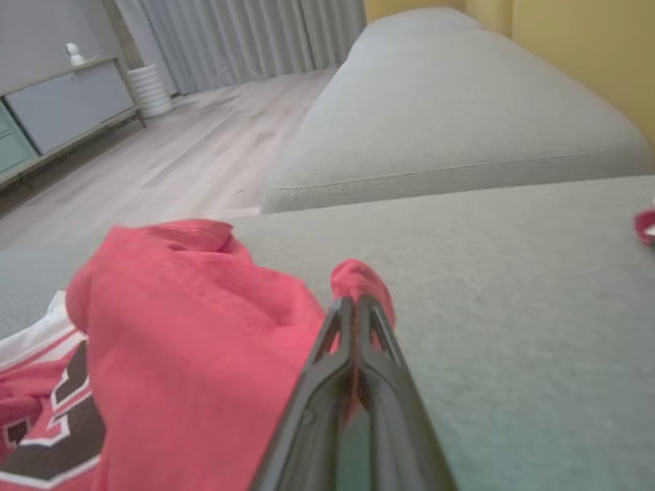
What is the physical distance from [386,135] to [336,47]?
3232mm

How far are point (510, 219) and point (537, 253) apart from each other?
0.164 ft

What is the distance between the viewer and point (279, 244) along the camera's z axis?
1.010 ft

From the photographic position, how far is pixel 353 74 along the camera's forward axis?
95.2cm

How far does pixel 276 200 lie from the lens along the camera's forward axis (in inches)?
21.27

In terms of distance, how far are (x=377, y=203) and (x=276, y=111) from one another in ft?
7.406

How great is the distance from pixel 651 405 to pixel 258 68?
3.941m

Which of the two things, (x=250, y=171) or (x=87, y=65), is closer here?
(x=250, y=171)

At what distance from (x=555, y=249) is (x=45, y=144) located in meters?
2.583

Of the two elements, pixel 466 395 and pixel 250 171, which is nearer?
pixel 466 395

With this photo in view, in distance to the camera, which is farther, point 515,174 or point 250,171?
point 250,171

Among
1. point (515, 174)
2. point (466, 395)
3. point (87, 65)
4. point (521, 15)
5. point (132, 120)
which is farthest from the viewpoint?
point (132, 120)

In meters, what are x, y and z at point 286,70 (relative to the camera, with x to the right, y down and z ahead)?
(-0.376, -1.636, 3.542)

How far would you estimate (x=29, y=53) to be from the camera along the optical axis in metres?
2.389

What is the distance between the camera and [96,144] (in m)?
2.770

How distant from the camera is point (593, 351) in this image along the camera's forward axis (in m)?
0.159

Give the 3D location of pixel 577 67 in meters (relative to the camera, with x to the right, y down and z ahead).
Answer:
(0.498, -0.357, 0.704)

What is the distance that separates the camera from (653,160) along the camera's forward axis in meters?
0.430

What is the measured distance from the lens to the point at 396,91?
0.693 m

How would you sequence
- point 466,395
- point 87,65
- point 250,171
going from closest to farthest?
point 466,395, point 250,171, point 87,65

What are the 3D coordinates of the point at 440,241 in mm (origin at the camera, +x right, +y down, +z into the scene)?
(84, -3, 262)

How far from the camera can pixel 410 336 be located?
7.48 inches

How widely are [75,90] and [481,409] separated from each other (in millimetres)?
2863
